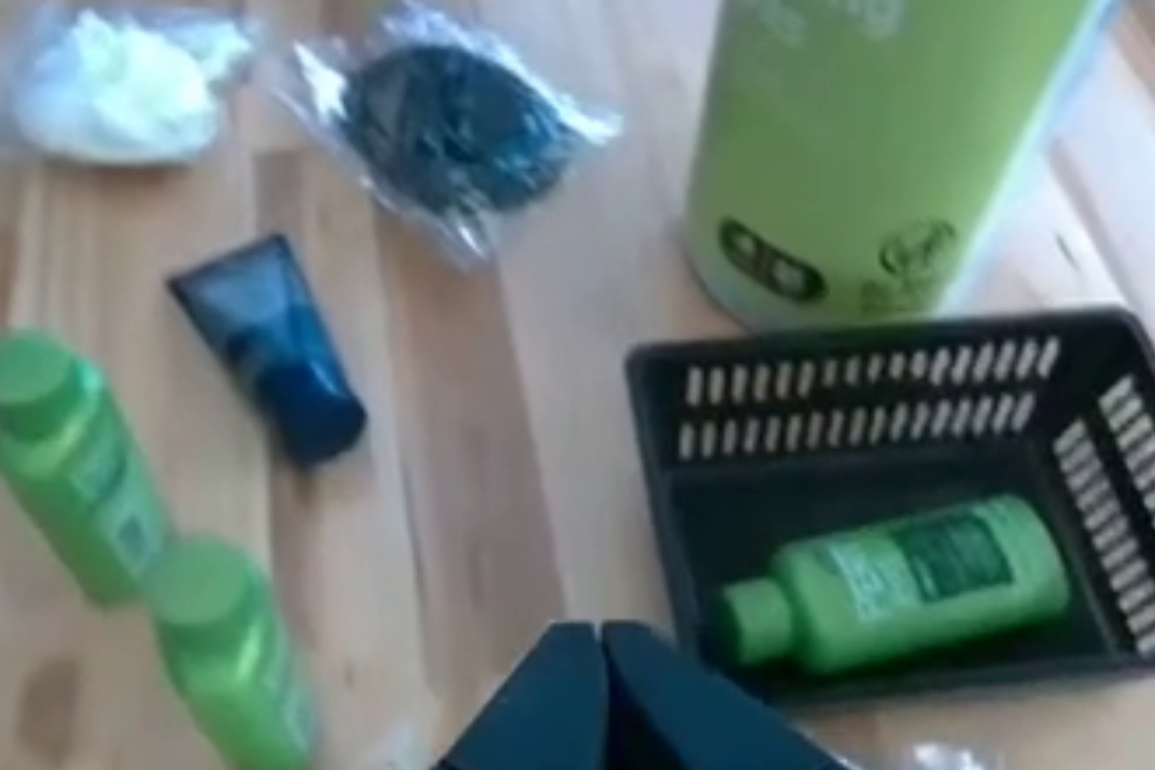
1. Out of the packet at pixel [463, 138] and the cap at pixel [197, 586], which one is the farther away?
the packet
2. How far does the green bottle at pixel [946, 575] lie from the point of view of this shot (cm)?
31.5 cm
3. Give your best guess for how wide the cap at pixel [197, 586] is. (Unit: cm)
2.3 cm
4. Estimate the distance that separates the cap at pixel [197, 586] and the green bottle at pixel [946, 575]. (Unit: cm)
20.3 cm
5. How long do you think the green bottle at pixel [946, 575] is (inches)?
3.9 in
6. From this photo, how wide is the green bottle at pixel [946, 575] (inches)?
1.4 in
